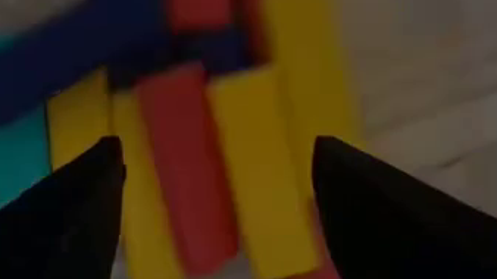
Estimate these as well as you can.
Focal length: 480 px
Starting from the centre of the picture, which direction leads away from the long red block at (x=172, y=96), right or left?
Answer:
Right
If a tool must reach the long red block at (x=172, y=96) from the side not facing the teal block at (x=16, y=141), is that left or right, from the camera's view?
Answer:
Right
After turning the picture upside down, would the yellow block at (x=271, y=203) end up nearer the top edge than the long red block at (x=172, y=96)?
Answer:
Yes
